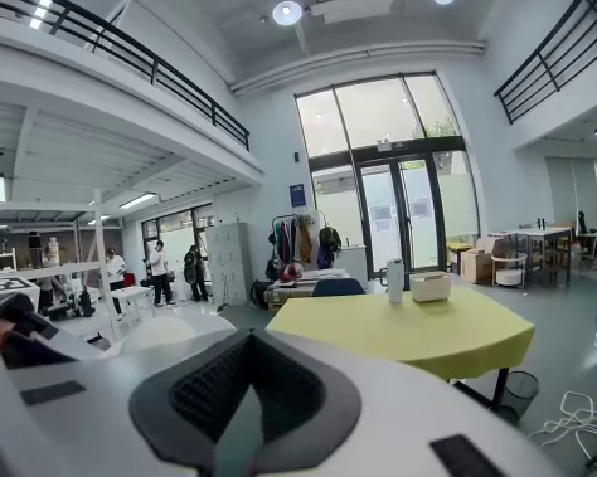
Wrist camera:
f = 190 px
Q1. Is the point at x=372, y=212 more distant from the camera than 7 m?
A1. No

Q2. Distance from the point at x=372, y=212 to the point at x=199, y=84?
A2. Approximately 4.18 m.

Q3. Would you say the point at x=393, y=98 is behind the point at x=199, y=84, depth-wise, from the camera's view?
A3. Yes

